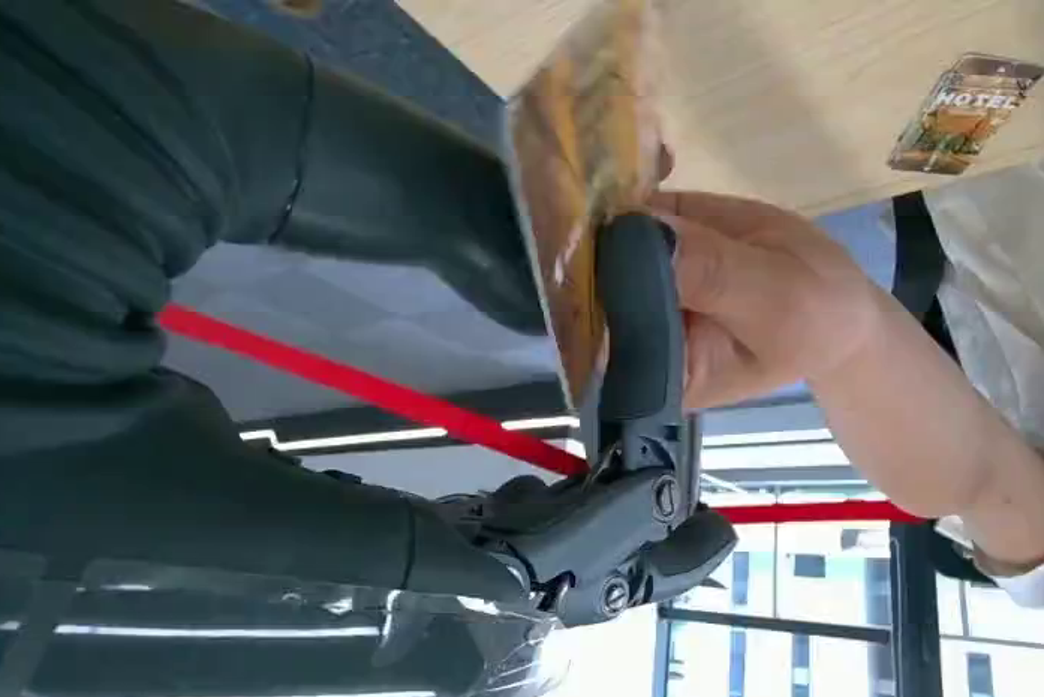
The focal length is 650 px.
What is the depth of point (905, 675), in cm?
277.7
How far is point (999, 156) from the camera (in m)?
0.458
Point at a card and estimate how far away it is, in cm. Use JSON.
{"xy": [978, 93], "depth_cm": 40.4}
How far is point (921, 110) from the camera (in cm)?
42.3
